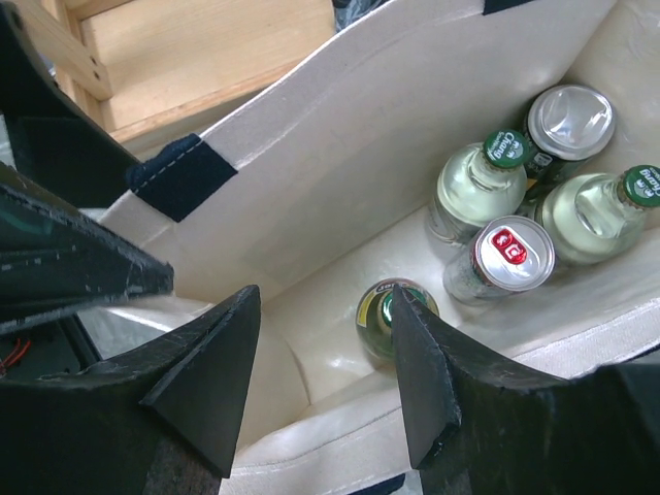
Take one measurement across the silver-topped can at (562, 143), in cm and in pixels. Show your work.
Real size ≈ 5.3 cm
Edge pixels: (531, 106), (581, 165)
Size in pixels = √((581 - 531)² + (165 - 106)²) = 77 px
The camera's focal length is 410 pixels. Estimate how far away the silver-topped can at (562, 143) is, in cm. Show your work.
Distance from the camera = focal length · real size / size in pixels = 410 · 5.3 / 77 = 28.2 cm
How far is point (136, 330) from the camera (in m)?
0.42
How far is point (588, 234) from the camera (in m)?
0.28
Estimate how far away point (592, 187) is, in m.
0.28
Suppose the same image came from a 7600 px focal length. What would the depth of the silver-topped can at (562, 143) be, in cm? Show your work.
Distance from the camera = focal length · real size / size in pixels = 7600 · 5.3 / 77 = 523.1 cm
